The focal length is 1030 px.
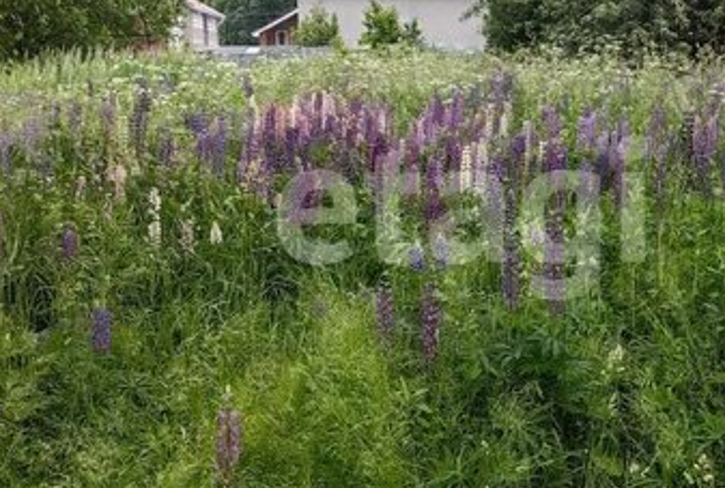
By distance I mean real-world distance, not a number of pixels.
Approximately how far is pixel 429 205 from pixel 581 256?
792 millimetres

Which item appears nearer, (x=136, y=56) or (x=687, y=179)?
(x=687, y=179)

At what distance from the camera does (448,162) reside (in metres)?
4.63

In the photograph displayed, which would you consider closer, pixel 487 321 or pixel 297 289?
pixel 487 321

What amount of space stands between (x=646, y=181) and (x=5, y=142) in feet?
9.75

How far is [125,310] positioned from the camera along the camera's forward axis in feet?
12.8

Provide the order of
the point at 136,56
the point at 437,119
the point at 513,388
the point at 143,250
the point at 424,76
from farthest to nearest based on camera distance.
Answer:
the point at 136,56
the point at 424,76
the point at 437,119
the point at 143,250
the point at 513,388

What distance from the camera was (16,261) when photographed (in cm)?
412

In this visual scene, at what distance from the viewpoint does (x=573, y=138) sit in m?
5.26

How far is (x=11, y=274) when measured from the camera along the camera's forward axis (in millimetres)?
4013

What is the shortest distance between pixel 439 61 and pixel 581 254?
6699 millimetres

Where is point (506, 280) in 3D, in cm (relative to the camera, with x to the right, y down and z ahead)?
(45, 12, 322)

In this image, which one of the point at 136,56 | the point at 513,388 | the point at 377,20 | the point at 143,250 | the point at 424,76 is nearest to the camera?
the point at 513,388

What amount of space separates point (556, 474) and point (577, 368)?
0.31 meters

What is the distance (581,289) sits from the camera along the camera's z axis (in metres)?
3.34

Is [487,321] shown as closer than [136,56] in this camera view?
Yes

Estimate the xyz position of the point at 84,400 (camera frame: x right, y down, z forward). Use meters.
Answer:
(-0.89, 0.51, 3.43)

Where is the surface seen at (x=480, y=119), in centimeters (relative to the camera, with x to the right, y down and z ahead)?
(61, -64, 532)

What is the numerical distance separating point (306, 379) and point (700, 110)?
3.07 m

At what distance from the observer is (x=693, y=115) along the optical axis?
4.99 m

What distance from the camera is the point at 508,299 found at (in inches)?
126

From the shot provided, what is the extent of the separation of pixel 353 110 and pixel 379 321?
2.61m

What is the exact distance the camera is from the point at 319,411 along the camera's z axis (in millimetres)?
3059
